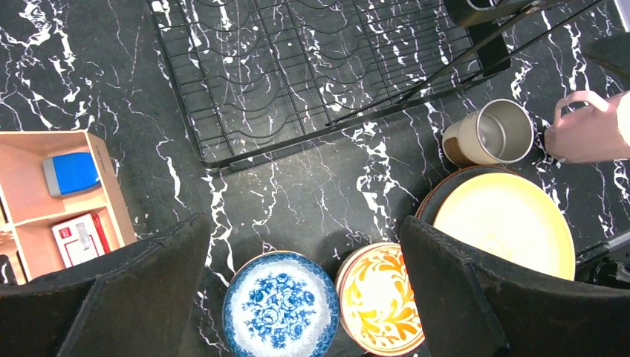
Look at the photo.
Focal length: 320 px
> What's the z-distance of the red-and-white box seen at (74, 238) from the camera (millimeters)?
322 millimeters.
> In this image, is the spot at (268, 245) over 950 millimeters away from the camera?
No.
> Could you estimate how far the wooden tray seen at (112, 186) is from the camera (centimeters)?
35.1 centimeters.
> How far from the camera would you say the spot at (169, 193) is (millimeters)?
383 millimeters.
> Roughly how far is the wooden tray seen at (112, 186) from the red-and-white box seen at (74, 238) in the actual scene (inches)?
2.5 inches.
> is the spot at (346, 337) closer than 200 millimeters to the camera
No.
